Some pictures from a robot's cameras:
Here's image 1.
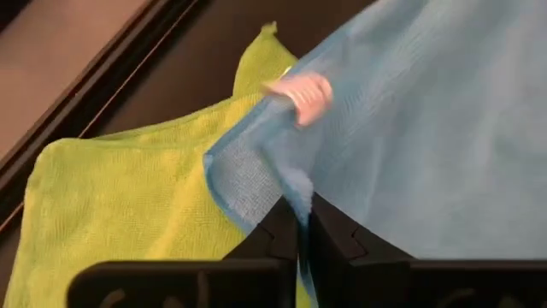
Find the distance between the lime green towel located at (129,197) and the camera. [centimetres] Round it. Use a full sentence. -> The camera is separated from the lime green towel located at (129,197) by 19 cm.
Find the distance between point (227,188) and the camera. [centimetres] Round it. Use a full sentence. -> Relative to the camera, point (227,188) sits at a depth of 15 cm.
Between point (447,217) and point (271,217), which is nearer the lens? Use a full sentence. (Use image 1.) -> Depth-wise, of point (271,217) and point (447,217), the nearer is point (271,217).
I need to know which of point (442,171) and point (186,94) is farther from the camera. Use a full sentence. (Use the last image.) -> Out of point (442,171) and point (186,94), the one further from the camera is point (186,94).
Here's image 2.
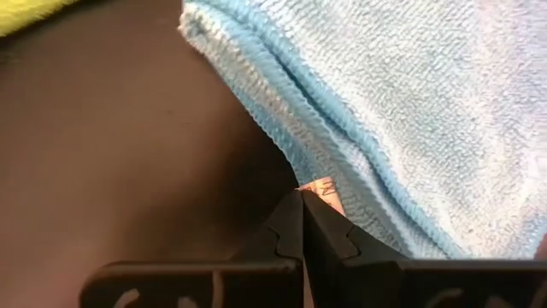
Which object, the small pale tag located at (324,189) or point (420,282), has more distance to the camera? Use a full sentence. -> Depth comparison of the small pale tag located at (324,189) and point (420,282): the farther is the small pale tag located at (324,189).
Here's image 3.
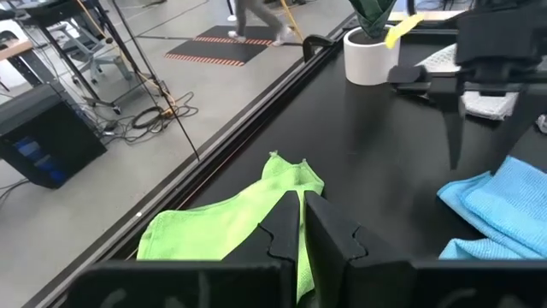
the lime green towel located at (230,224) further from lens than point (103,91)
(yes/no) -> no
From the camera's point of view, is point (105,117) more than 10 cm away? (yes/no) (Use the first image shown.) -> yes
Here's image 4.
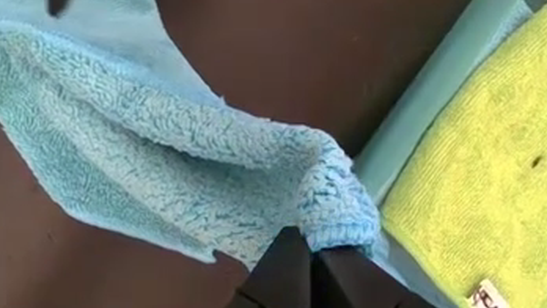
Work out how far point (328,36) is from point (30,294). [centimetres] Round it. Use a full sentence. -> The straight-line distance between point (328,36) and point (30,294) is 23 cm.
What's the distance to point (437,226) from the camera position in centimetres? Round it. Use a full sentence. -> The camera depth at point (437,226) is 29 cm.
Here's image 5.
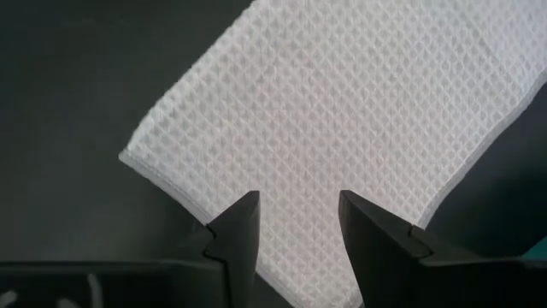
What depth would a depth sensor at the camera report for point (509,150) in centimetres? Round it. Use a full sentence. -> Relative to the camera, point (509,150) sits at a depth of 20 cm.
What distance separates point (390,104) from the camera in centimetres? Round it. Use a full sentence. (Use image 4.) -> Relative to the camera, point (390,104) sits at a depth of 33 cm.
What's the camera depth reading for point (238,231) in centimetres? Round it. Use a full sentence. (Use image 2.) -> Along the camera's viewing axis, point (238,231) is 10 cm out.
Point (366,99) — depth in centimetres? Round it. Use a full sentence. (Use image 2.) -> The estimated depth of point (366,99) from the camera is 10 cm.
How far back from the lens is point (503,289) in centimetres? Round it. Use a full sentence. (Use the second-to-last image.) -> The camera depth at point (503,289) is 30 cm.
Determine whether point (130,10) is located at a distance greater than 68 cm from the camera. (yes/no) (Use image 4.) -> no
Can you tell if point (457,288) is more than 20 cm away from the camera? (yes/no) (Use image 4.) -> yes
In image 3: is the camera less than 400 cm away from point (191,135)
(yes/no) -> yes
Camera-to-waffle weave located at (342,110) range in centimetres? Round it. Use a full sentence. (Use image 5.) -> The waffle weave located at (342,110) sits 17 cm from the camera.
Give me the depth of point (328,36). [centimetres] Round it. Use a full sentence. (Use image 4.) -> The distance from the camera to point (328,36) is 31 cm.
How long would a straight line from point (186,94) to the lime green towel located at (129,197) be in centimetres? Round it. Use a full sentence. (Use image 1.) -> The Euclidean distance from point (186,94) to the lime green towel located at (129,197) measures 9 cm.
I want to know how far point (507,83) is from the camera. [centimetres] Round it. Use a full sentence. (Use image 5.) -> Point (507,83) has a depth from the camera of 19 cm.
